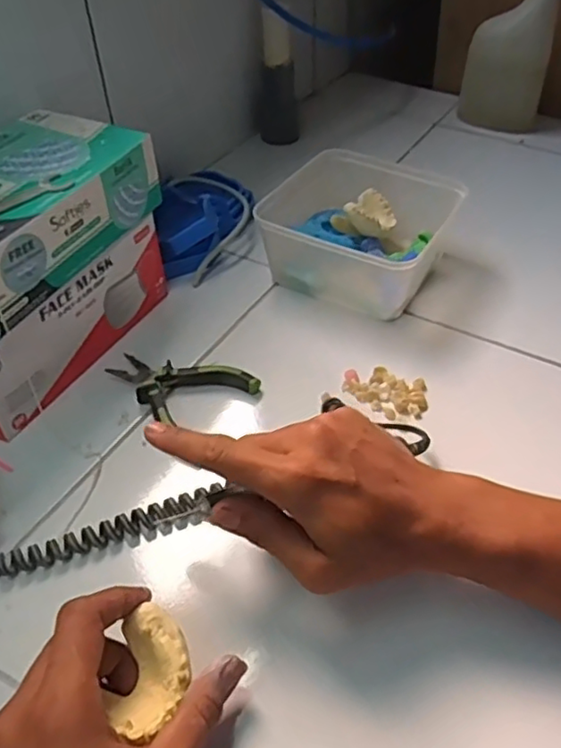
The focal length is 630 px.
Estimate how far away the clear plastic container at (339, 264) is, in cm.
62.6
